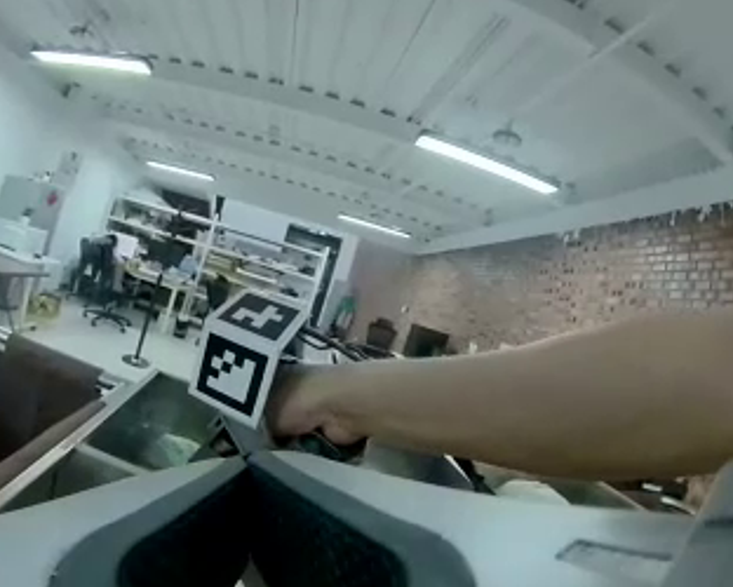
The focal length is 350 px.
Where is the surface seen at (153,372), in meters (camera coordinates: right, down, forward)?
(-0.262, 0.108, 0.393)

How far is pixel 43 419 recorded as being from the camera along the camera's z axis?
325mm

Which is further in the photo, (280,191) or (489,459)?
(280,191)

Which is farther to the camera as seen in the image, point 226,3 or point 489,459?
point 226,3

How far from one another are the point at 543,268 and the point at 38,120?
5502 millimetres

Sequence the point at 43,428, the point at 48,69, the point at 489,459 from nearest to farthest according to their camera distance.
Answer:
1. the point at 489,459
2. the point at 43,428
3. the point at 48,69

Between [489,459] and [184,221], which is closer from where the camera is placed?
[489,459]

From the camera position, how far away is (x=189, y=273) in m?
3.64

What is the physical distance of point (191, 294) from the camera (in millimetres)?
3677

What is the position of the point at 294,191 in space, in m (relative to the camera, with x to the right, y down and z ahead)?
(-0.762, -1.154, 3.866)

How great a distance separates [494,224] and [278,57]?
2951mm

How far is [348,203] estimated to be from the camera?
159.84 inches

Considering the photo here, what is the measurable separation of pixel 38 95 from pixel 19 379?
13.817 feet

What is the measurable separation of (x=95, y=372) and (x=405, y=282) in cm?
412.0

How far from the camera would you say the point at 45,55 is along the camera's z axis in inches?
63.95

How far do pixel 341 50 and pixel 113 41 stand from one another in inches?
79.67

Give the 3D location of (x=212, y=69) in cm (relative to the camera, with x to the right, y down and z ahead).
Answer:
(-119.1, -195.0, 249.3)

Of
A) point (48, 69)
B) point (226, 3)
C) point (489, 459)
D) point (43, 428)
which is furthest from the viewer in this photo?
point (48, 69)

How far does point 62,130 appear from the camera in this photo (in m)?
2.84

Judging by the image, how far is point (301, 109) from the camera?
2737 mm

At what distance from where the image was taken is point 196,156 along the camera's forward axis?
142.20 inches

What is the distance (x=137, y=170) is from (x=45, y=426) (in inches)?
169.84

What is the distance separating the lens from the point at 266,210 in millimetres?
3823
